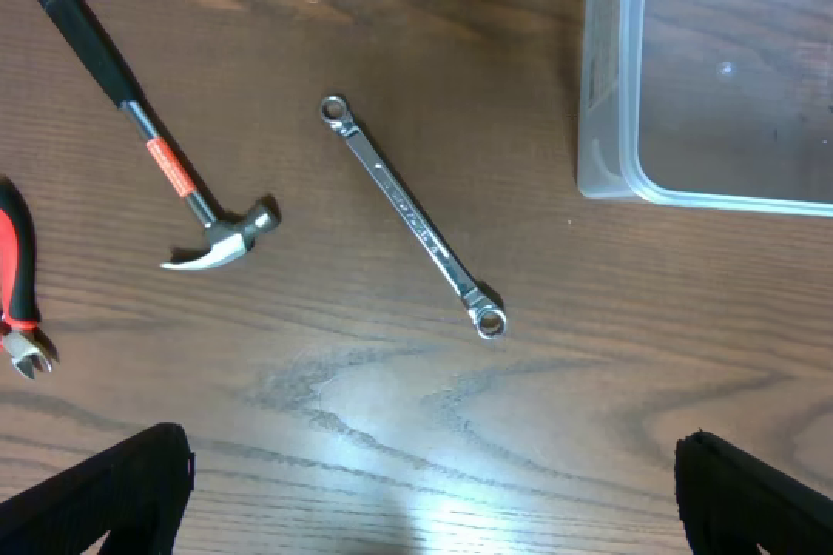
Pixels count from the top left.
Q1. If a reach ended at the red-and-black pliers @ (8, 330) instead of the hammer @ (232, 236), which way must the arm go to fix it, right or left?
A1. right

Q2. Zoomed in at the bottom of this image and scrolling up, which of the red-and-black pliers @ (8, 330) or the hammer @ (232, 236) comes into view first?
A2. the red-and-black pliers

Q3. If a laser pointer held at the red-and-black pliers @ (8, 330) put its dot on the silver wrench @ (488, 316), in which direction across the image was it shining, right or left?
A3. right

Q4. Discarding the one that sits higher in the picture, which of the hammer @ (232, 236) or the red-and-black pliers @ (8, 330) is kept?
A4. the red-and-black pliers

Q5. With x counting up from the image's left edge, would assigning the silver wrench @ (488, 316)'s x to the hammer @ (232, 236) by mistake give an x that is too small or too large?
A5. too large

